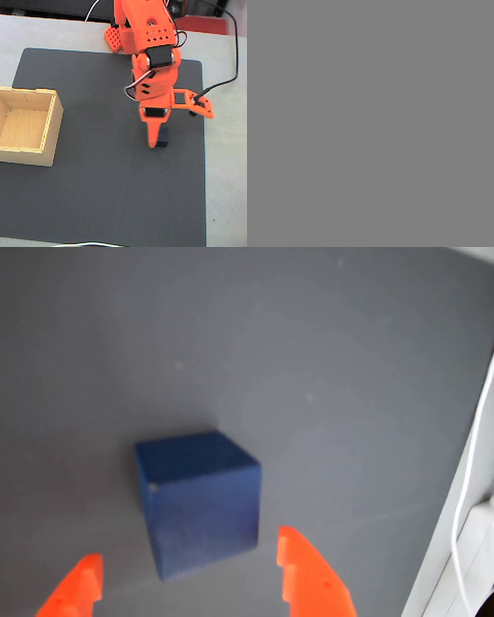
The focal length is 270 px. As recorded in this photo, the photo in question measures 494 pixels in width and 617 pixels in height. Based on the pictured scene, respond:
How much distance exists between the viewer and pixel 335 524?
275 mm

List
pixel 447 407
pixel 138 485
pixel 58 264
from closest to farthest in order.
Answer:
1. pixel 58 264
2. pixel 138 485
3. pixel 447 407

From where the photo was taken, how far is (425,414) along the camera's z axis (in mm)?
270

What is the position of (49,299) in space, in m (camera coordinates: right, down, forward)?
(-0.102, -0.071, 0.138)

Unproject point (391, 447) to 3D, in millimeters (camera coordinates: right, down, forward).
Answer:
(144, 12, 267)

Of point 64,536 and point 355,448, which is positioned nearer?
point 64,536

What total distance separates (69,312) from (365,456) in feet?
0.83

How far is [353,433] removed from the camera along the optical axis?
0.24 m

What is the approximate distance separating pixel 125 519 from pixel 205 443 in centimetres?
8.1

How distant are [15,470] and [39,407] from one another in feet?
0.14

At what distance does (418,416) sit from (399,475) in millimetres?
65

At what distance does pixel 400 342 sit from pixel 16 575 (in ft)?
1.12

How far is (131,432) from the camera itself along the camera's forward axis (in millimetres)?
174

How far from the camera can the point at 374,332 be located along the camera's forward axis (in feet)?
0.71

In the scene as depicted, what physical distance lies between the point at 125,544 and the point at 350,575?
10.02 inches

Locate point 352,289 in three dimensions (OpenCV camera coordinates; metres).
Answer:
(0.078, -0.107, 0.197)

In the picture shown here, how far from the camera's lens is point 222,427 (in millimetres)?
196

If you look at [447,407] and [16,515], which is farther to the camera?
[447,407]

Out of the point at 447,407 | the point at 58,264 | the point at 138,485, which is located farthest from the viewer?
the point at 447,407

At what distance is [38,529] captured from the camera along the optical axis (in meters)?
0.17

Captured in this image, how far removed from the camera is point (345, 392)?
22.5 cm

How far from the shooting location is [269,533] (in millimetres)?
246

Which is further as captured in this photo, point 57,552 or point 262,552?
point 262,552
